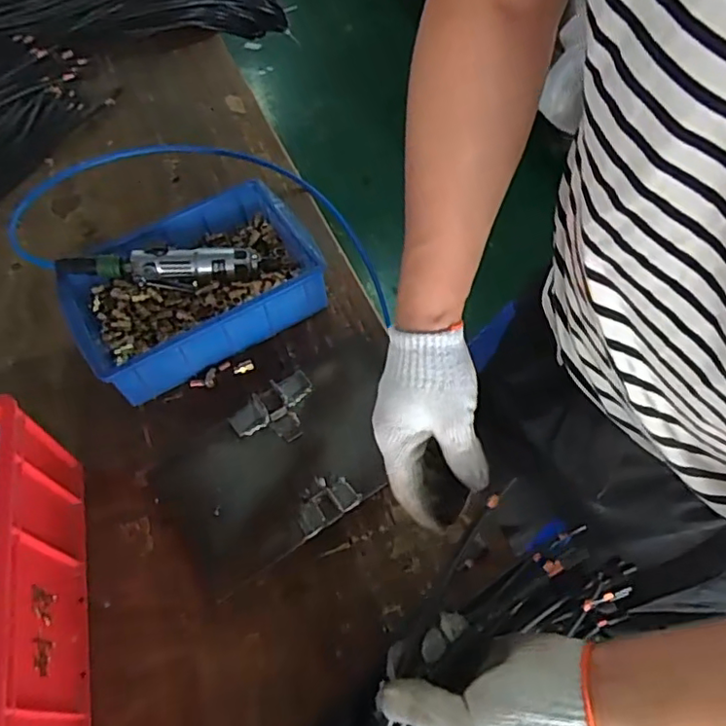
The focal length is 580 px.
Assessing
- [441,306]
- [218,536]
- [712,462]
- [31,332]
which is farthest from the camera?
[31,332]

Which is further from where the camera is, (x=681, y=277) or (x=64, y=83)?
(x=64, y=83)

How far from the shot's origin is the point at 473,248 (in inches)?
16.84

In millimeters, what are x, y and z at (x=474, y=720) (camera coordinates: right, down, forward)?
(65, 208, 336)

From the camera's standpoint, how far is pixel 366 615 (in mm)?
548

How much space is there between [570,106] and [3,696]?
61.8cm

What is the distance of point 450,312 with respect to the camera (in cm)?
42.6

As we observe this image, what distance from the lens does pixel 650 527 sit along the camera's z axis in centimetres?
50.9

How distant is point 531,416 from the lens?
0.59m

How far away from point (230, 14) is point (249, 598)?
1.12 metres

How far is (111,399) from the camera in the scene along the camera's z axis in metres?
0.70

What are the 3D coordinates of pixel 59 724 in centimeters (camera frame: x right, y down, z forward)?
(-25.6, 30.5, 48.8)

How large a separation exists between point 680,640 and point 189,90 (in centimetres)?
109.7

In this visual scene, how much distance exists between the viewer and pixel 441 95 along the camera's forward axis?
0.39m

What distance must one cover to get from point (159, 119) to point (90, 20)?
305mm

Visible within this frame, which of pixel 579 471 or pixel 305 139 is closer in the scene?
pixel 579 471

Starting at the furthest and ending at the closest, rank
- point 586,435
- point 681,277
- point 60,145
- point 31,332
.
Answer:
point 60,145
point 31,332
point 586,435
point 681,277

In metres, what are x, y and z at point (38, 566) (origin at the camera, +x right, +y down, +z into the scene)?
(-0.308, 0.193, 0.548)

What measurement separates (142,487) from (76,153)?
650 mm

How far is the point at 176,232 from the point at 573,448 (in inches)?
21.98

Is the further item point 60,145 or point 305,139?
point 305,139

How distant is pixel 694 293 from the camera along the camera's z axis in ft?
0.89

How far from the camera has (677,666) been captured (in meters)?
0.32
